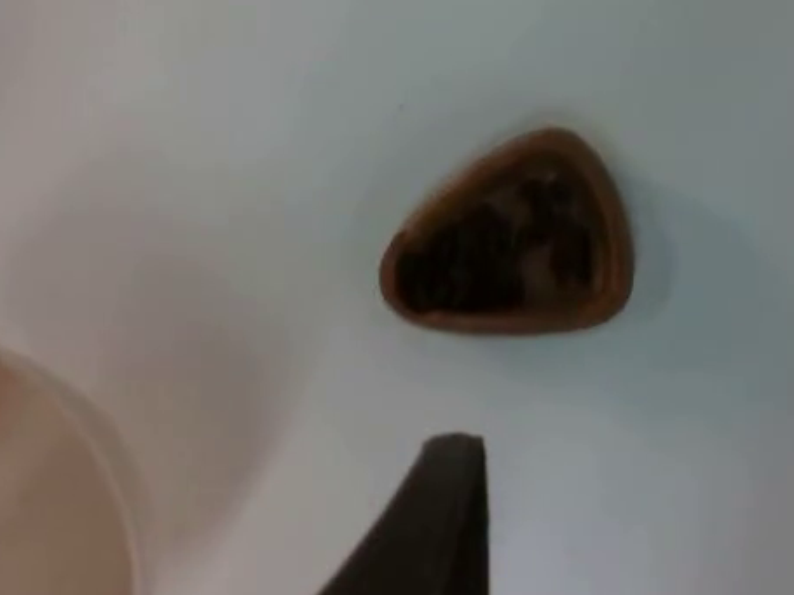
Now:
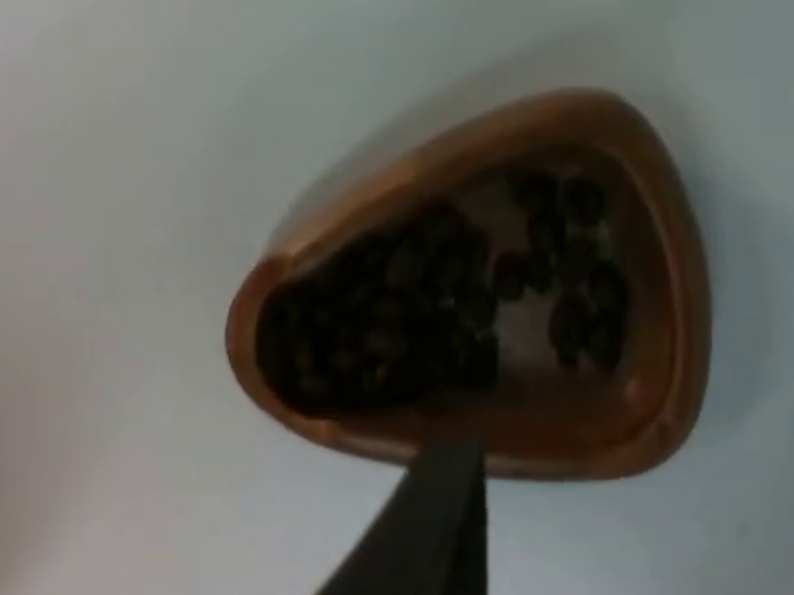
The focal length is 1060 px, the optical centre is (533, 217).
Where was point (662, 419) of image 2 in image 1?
[609, 289]
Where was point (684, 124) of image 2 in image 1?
[605, 150]
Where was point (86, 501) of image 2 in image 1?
[305, 398]
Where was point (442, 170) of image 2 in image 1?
[479, 177]
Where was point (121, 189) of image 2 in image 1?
[312, 223]
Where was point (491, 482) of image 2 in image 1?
[528, 359]
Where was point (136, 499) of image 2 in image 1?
[333, 393]
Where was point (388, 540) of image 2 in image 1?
on the gripper
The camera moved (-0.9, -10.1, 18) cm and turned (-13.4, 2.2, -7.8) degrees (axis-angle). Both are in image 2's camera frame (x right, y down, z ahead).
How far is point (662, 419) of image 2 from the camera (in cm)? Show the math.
Match in image 1: (609, 289)
Lens distortion: small
With the camera's turn undone = (609, 289) rotated by (13.4, -2.2, 7.8) degrees = (575, 47)
Shift in y = 47 - 419 = -372 px
Pixels from centre = 47 - 217 = -170 px
Depth = (focal length * move down - pixels from centre * move ahead) / shift = (1060 * (-10.1) - (-170) * 18) / (-372) = (-10706 - (-3060)) / (-372) = -7646 / (-372) = 20.6 cm
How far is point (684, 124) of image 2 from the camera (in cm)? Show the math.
Match in image 1: (605, 150)
Lens distortion: small
With the camera's turn undone = (605, 150) rotated by (13.4, -2.2, 7.8) degrees = (592, -98)
Shift in y = -98 - 124 = -222 px
Pixels from centre = -98 - 217 = -315 px
Depth = (focal length * move down - pixels from centre * move ahead) / shift = (1060 * (-10.1) - (-315) * 18) / (-222) = (-10706 - (-5670)) / (-222) = -5036 / (-222) = 22.7 cm
